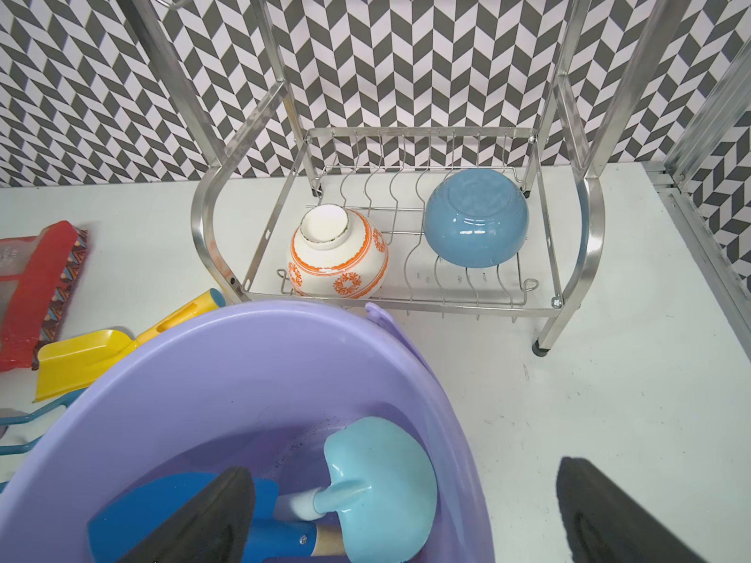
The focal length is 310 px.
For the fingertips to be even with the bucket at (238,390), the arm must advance 0.094 m.
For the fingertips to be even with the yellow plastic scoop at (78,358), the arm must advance 0.221 m.
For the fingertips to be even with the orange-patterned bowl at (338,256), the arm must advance 0.216 m.
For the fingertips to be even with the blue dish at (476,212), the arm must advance 0.249 m.
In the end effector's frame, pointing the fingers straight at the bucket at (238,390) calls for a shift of 0.099 m to the left and 0.055 m down.
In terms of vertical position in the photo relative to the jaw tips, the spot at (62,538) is further down.
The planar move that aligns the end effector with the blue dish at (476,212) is 0.085 m to the right and 0.018 m up.
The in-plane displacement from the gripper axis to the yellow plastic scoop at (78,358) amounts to 0.351 m to the left and 0.129 m down.
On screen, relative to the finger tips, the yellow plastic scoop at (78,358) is higher.
